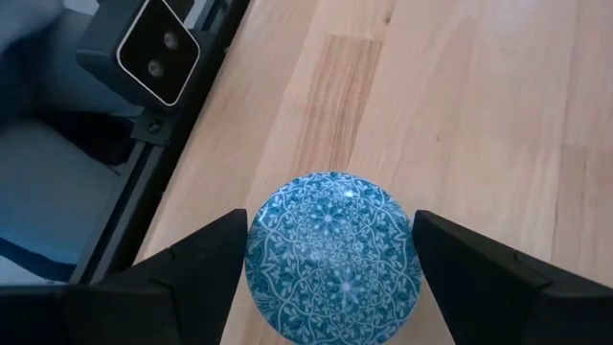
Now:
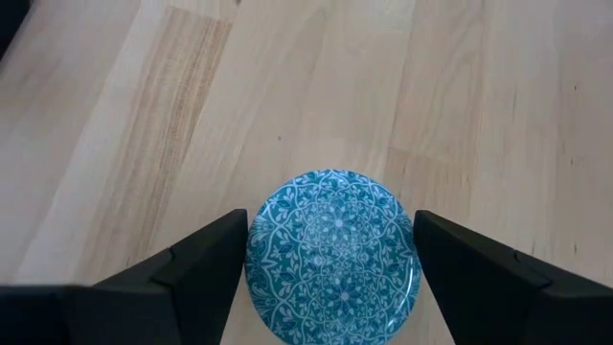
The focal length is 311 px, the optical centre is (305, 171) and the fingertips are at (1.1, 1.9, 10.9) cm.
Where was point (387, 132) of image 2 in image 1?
[558, 129]
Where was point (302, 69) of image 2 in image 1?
[454, 74]
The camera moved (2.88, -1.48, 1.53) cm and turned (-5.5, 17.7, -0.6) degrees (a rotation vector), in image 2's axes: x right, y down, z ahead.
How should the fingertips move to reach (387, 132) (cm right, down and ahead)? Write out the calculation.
In image 1: (558, 129)
Lens distortion: small
Without the rotation = (558, 129) rotated by (5.5, -17.7, 0.6) degrees = (430, 109)
Parallax in x = 430 − 387 = 43 px
Pixels from centre = 430 − 305 = 125 px
Depth = (focal length × move right − pixels from centre × move ahead) / parallax = (311 × 2.88 − 125 × 1.53) / 43 = (895.68 − 191.25) / 43 = 704.43 / 43 = 16.4 cm
Right of the camera = (x − centre x) × depth / focal length = (387 − 305) × 16.4 / 311 = 4.3 cm
Down from the camera = (y − centre y) × depth / focal length = (132 − 171) × 16.4 / 311 = -2.1 cm
Offset = (right, down, depth) − fingertips = (4.3, -2.1, 16.4) − (1.1, 1.9, 10.9) = (3.2, -4.0, 5.5) cm
Is that point where the fingertips would close? no
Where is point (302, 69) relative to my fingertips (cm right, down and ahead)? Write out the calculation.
In image 1: (454, 74)
Lens distortion: small
Without the rotation = (454, 74) rotated by (5.5, -17.7, 0.6) degrees = (352, 52)
Parallax in x = 352 − 302 = 50 px
Pixels from centre = 352 − 305 = 47 px
Depth = (focal length × move right − pixels from centre × move ahead) / parallax = (311 × 2.88 − 47 × 1.53) / 50 = (895.68 − 71.91) / 50 = 823.77 / 50 = 16.5 cm
Right of the camera = (x − centre x) × depth / focal length = (302 − 305) × 16.5 / 311 = -0.2 cm
Down from the camera = (y − centre y) × depth / focal length = (69 − 171) × 16.5 / 311 = -5.4 cm
Offset = (right, down, depth) − fingertips = (-0.2, -5.4, 16.5) − (1.1, 1.9, 10.9) = (-1.3, -7.3, 5.6) cm
Is that point where the fingertips would close? no
